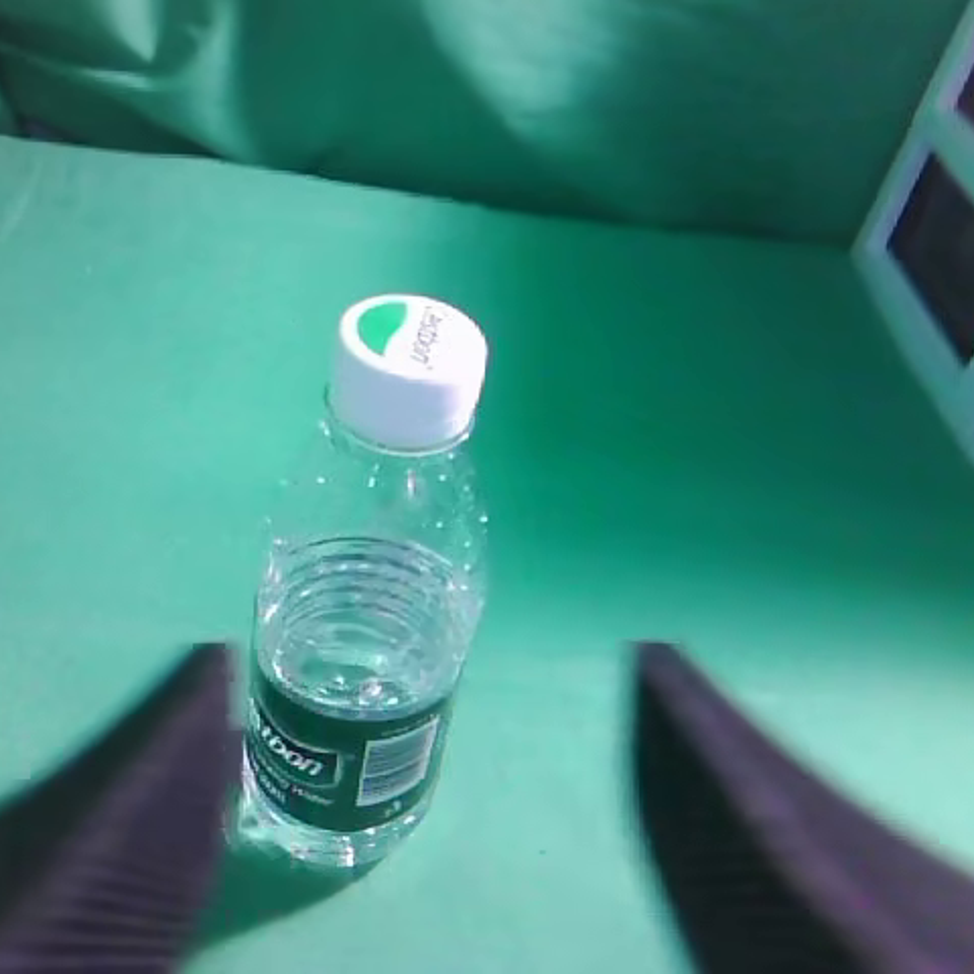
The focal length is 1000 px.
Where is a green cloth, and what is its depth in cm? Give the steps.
Location: (751, 116)
Edges: (33, 120), (908, 120)
Size in the image = 908 - 33 = 875 px
True size ≈ 54.9 cm
Distance from the camera = focal length × true size / size in the image = 1000 × 54.9 / 875 = 62.7 cm
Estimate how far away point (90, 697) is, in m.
0.344
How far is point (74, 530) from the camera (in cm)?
40.2
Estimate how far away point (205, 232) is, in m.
0.602
